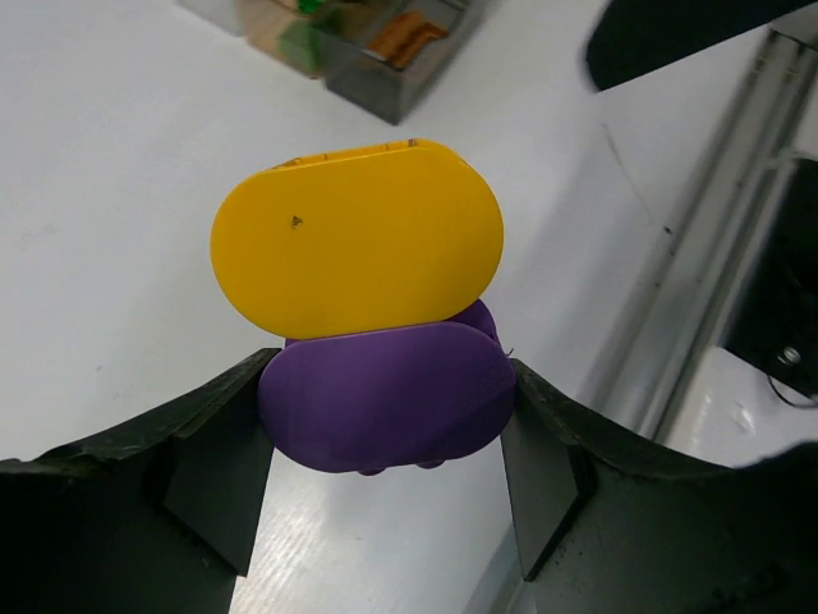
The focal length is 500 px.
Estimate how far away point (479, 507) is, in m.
0.318
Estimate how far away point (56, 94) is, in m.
0.398
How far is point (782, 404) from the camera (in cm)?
34.9
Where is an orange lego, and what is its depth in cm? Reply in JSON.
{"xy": [407, 32], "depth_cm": 41.1}
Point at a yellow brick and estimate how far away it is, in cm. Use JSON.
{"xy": [358, 236], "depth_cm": 10.8}
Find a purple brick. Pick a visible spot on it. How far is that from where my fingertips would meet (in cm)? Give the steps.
Where the fingertips would meet: pixel (388, 367), depth ~ 14.9 cm
Purple brick: pixel (385, 397), depth ~ 12.3 cm
Forward = object depth - fingertip depth = 12.3 - 14.9 = -2.6 cm
Right of the fingertips ~ 0.0 cm
Down from the fingertips ~ 0.4 cm
Straight-line distance = sqrt(forward**2 + right**2 + down**2) = sqrt((-2.6)**2 + 0.0**2 + 0.4**2) = 2.6 cm
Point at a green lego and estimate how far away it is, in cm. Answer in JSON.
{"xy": [304, 39], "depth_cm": 37.7}
